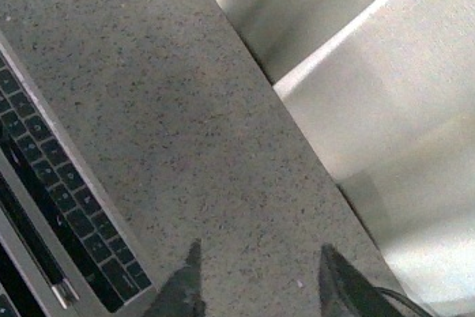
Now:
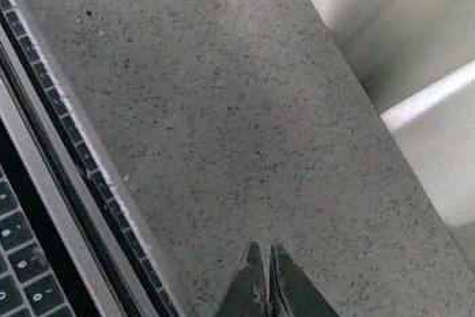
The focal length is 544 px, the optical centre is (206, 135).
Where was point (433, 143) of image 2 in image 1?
[316, 105]
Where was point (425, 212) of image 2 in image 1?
[314, 169]
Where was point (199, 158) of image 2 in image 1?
[106, 129]
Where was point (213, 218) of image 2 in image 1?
[121, 182]
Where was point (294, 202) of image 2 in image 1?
[196, 164]
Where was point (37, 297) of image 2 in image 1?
out of view
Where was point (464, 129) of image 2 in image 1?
[338, 90]
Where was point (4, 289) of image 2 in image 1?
out of view
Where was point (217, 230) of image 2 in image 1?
[125, 192]
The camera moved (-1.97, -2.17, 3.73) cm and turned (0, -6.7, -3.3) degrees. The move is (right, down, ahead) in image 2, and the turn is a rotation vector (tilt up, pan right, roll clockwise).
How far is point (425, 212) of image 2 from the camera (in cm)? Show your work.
In image 1: (314, 169)
Lens distortion: small
Corrected for the turn = (314, 169) rotated by (0, 6.7, 3.3) degrees = (380, 178)
Shift in x = 380 - 425 = -45 px
Pixels from centre = 380 - 206 = 174 px
Depth = (focal length · move right - pixels from centre · move ahead) / shift = (544 · (-1.97) - 174 · 3.73) / (-45) = (-1071.68 - 649.02) / (-45) = -1720.7 / (-45) = 38.2 cm
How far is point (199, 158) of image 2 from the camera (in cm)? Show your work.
In image 1: (106, 129)
Lens distortion: small
Corrected for the turn = (106, 129) rotated by (0, 6.7, 3.3) degrees = (171, 125)
Shift in y = 125 - 158 = -33 px
Pixels from centre = 125 - 135 = -10 px
Depth = (focal length · move down - pixels from centre · move ahead) / shift = (544 · (-2.17) - (-10) · 3.73) / (-33) = (-1180.48 - (-37.3)) / (-33) = -1143.18 / (-33) = 34.6 cm
